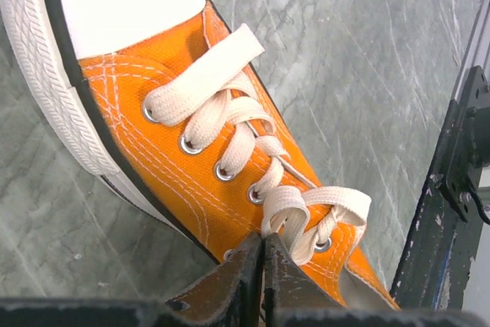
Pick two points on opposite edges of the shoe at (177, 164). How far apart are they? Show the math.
Physical size: about 7.6 cm
Edge pixels: (127, 200), (270, 98)
Size in pixels = sqrt((270 - 127)^2 + (200 - 98)^2) = 176 px
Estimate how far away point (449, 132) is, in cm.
38.8
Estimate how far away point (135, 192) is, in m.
0.14
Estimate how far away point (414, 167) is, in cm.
33.3
